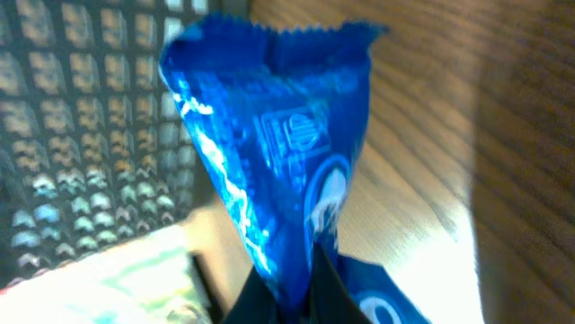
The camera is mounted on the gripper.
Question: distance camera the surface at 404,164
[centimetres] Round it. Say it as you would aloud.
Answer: Sixteen centimetres.

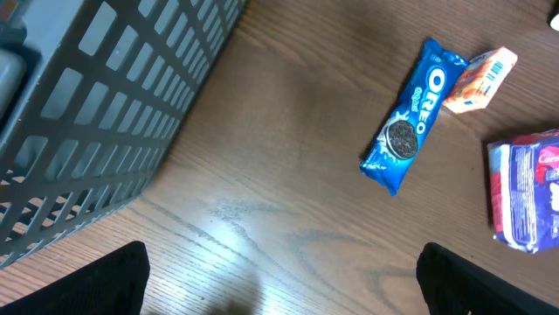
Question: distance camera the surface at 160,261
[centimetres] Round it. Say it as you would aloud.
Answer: Thirty-five centimetres.

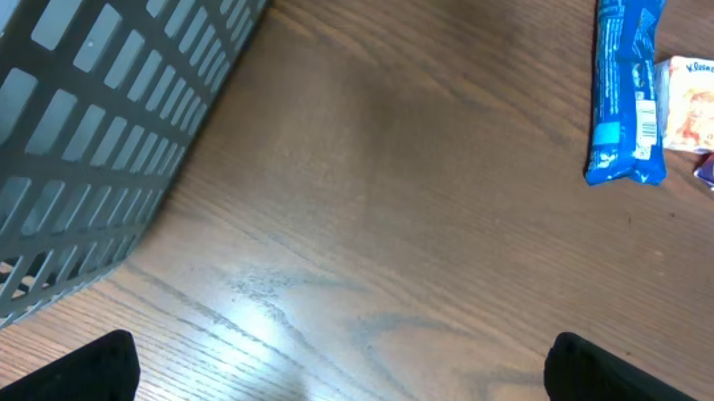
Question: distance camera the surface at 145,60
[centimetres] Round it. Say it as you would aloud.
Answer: Twenty centimetres.

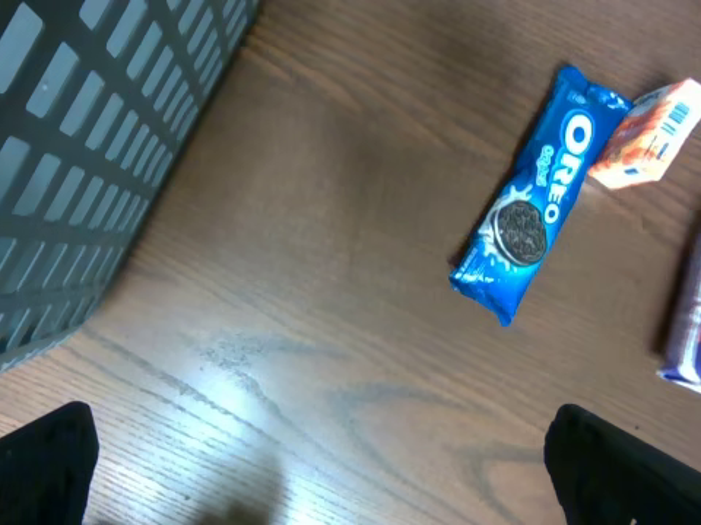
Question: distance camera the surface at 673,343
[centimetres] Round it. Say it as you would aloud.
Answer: Thirty-eight centimetres.

